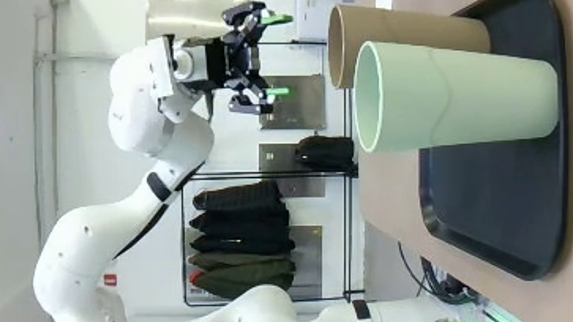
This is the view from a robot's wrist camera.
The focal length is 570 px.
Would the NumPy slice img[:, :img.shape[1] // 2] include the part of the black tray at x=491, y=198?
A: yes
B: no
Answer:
B
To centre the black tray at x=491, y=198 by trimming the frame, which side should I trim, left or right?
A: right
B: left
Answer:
B
